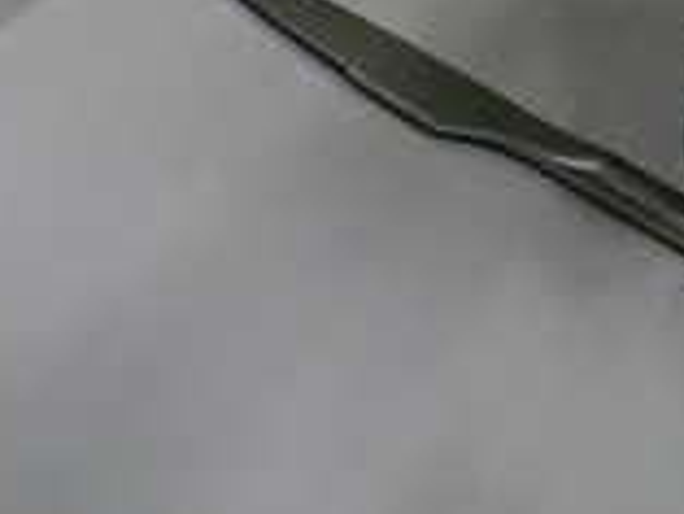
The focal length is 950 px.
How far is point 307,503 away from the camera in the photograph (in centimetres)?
15.3

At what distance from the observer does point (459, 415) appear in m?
0.17

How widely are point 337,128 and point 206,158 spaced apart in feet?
0.11

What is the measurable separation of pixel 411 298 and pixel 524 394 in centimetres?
2.8

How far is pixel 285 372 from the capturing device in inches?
6.71

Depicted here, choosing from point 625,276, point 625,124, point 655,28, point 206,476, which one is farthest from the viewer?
point 655,28

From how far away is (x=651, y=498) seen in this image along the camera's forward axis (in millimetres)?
170

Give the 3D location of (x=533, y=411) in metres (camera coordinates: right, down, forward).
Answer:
(0.034, 0.028, 0.177)

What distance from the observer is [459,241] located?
0.20 meters

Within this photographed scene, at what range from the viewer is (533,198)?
0.22 m

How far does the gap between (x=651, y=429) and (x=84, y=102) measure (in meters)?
0.13

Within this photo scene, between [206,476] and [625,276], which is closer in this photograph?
[206,476]

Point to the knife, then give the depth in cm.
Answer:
[559, 154], 22.2 cm

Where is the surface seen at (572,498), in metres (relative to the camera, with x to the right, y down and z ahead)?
(0.038, 0.041, 0.166)

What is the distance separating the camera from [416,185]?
0.700ft

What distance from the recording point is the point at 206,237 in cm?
18.9

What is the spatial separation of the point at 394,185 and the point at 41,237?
0.253 feet

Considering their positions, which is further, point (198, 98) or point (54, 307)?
point (198, 98)
